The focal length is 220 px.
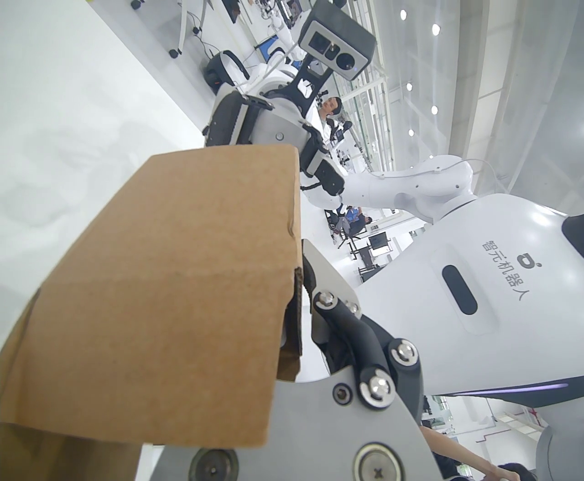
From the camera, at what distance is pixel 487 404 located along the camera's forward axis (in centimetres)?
430.7

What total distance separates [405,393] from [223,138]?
20.3cm

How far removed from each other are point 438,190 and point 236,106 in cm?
38.2

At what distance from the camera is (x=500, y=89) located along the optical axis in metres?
3.795

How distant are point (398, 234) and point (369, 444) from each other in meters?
6.082

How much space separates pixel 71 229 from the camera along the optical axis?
0.239 meters

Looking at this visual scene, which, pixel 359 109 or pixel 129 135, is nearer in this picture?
pixel 129 135

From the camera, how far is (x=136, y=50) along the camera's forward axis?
1.320 m

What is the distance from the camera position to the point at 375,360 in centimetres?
6.4

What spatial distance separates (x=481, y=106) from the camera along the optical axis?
4112mm

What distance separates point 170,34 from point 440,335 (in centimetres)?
273.0

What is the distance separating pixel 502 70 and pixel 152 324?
5.979 meters

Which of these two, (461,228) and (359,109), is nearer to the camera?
(461,228)

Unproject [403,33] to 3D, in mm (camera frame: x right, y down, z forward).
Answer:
(2189, -4308, 4186)

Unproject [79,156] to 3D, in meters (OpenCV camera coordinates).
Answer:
(-0.290, -0.112, 0.271)

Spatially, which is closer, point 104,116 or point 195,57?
point 104,116

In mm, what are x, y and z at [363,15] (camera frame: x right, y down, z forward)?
(1309, -4478, 4006)

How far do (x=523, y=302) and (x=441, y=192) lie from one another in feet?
0.770

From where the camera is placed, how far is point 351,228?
577.1cm

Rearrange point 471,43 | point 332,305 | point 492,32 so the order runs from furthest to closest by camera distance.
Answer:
point 471,43 > point 492,32 > point 332,305

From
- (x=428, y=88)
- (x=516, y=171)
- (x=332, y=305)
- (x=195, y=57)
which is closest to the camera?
(x=332, y=305)

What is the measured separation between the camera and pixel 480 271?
0.854 ft

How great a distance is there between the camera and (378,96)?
204.84 inches
